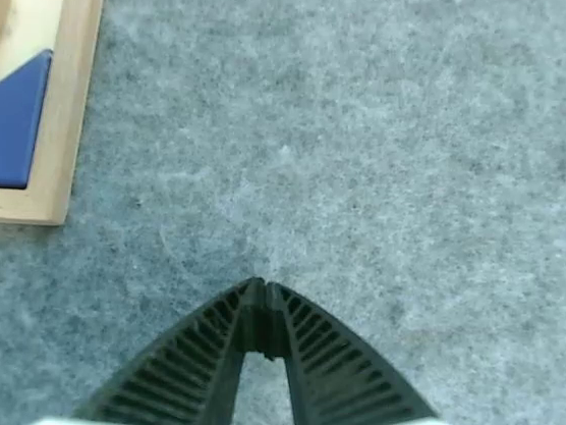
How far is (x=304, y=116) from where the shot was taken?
6.19 inches

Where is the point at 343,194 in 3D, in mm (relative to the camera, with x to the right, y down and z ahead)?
(20, -6, 151)

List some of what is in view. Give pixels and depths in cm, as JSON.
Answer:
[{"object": "tray", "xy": [70, 94], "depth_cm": 15.0}]

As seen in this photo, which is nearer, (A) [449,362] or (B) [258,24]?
(A) [449,362]

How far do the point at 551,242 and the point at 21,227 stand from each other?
6.71 inches

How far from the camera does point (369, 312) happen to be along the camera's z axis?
143mm

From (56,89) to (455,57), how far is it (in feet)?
0.449

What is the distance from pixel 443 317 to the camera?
0.469 ft

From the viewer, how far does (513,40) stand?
165 mm

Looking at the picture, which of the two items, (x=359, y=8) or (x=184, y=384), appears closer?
(x=184, y=384)

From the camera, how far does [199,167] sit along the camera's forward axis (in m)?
0.153

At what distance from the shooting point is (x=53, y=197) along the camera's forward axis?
141 mm

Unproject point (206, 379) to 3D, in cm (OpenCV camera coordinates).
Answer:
(-1.5, 3.3, 9.2)

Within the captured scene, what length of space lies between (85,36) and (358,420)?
14.4cm

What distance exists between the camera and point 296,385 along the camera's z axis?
0.300ft

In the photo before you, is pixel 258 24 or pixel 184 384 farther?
pixel 258 24

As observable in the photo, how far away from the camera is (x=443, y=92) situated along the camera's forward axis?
0.525 feet

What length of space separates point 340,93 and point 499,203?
0.065 m
